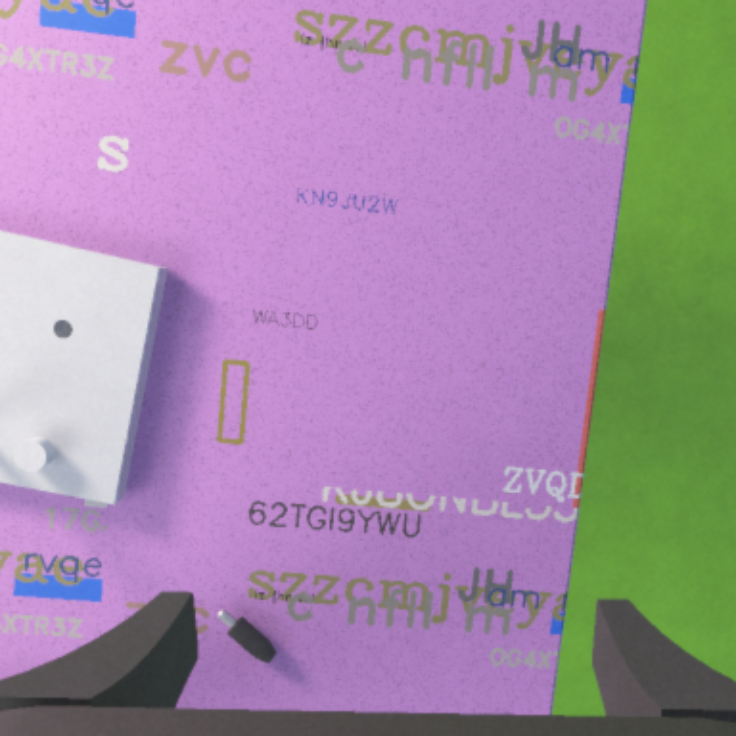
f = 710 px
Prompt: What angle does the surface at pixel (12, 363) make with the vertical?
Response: Approx. 90 degrees

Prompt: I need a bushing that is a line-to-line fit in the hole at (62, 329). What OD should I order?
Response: Approx. 9 millimetres

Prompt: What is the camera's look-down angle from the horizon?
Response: Approx. 83 degrees

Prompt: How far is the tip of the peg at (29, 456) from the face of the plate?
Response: Approx. 10 millimetres

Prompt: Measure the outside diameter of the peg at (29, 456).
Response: Approx. 16 millimetres

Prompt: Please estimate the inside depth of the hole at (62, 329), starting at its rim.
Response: Approx. 11 millimetres

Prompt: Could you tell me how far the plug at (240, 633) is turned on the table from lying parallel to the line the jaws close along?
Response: Approx. 44 degrees

